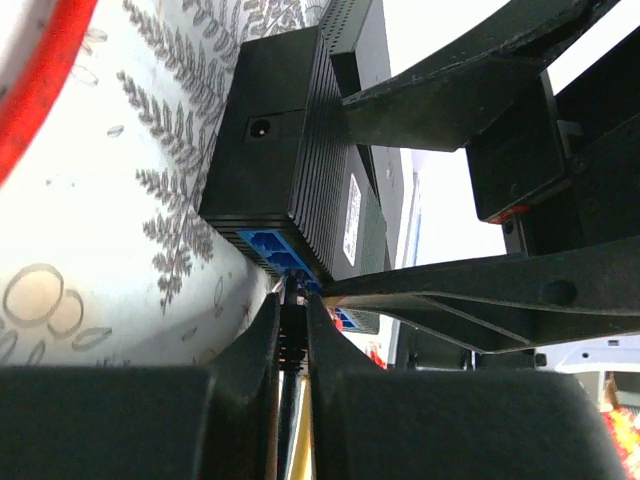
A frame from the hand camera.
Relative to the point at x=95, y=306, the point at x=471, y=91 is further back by 3 inches.
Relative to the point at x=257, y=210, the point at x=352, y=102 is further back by 2 inches.
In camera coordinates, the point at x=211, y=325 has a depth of 5 inches.
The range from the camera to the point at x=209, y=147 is 5 inches.
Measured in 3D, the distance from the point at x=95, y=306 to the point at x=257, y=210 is 2 inches.
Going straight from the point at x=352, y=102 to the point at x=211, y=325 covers 4 inches.
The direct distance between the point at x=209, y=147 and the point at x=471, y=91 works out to 4 inches.
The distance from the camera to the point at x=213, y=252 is 5 inches.
